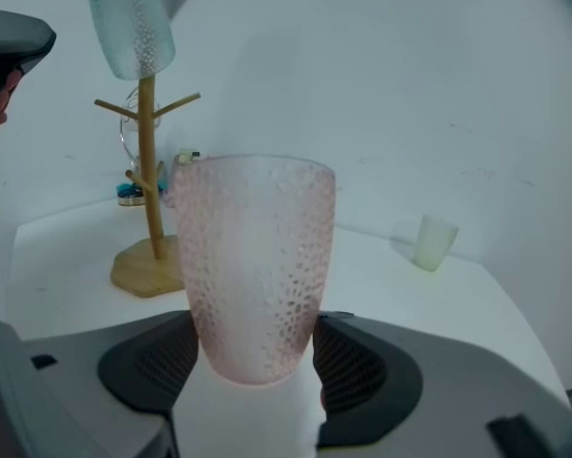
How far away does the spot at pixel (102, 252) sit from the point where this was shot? 22.0cm
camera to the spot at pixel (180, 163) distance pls 47.4cm
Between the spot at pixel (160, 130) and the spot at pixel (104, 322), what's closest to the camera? the spot at pixel (104, 322)
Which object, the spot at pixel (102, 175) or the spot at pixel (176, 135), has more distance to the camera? the spot at pixel (176, 135)
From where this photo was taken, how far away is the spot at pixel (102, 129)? 37.6cm
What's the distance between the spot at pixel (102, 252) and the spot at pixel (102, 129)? 52.0cm
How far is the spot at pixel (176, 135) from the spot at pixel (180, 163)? 24.4cm
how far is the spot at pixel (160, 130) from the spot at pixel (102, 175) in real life 32.5cm
